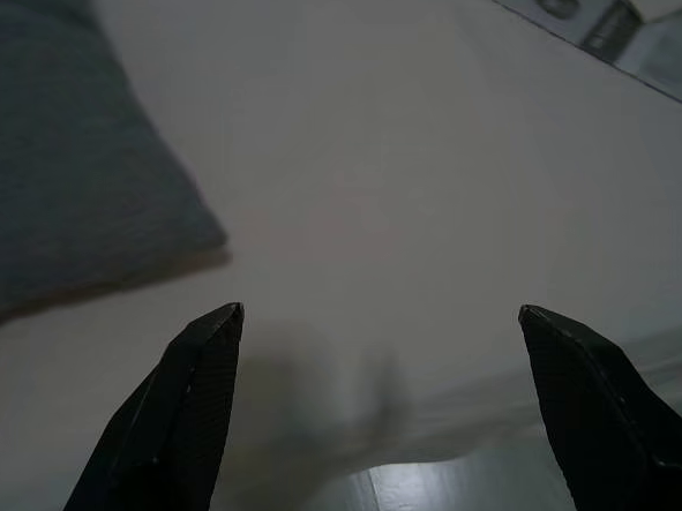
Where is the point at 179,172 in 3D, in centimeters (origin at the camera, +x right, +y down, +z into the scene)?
(-8.7, -4.4, 25.2)

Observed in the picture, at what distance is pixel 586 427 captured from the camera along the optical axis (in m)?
0.079

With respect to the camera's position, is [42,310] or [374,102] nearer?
[42,310]

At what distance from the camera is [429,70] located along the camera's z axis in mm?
374

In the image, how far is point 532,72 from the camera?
379mm

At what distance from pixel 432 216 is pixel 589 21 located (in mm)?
259

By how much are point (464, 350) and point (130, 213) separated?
0.634 feet

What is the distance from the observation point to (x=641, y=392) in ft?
0.244

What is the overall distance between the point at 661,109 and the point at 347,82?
0.248 m

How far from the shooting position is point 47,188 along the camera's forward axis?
220 mm

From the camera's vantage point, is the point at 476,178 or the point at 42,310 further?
the point at 476,178

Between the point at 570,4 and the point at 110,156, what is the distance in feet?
1.338

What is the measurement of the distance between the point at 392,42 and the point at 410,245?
194 mm

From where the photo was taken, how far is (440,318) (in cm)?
27.3

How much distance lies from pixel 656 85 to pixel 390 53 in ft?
0.711

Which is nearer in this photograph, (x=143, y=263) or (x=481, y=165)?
(x=143, y=263)

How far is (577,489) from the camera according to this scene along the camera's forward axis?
8.6 cm

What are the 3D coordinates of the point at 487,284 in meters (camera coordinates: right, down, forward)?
(0.090, 0.018, 0.287)

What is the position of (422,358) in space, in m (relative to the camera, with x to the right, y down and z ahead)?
(0.046, 0.058, 0.266)

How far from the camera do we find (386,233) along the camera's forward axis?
0.297 metres

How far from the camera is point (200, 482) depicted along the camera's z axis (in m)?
0.077
